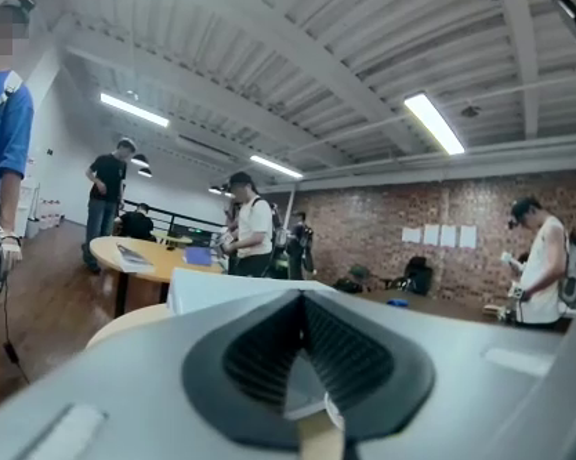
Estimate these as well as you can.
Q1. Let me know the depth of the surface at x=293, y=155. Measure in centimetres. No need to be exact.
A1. 445cm.

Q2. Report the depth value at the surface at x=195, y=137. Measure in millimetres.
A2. 4063mm.

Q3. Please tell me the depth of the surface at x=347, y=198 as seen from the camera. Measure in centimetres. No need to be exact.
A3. 425cm.

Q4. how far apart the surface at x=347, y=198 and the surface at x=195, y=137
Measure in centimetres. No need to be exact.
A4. 357cm.

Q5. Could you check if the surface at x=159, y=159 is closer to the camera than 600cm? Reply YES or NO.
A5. YES.

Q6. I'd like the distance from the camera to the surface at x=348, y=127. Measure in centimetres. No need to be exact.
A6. 301cm.

